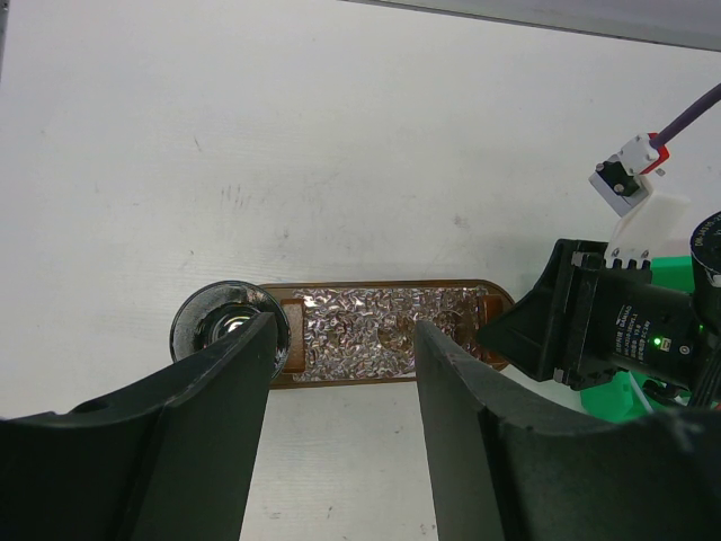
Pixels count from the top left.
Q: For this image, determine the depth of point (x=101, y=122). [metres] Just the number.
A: 0.448
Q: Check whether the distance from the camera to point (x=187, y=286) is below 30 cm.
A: nope
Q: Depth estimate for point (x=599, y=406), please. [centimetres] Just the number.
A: 45.5
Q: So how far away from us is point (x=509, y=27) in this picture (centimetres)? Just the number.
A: 54.2
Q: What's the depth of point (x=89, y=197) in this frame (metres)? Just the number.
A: 0.436
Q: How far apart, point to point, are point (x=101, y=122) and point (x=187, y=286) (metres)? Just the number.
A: 0.192
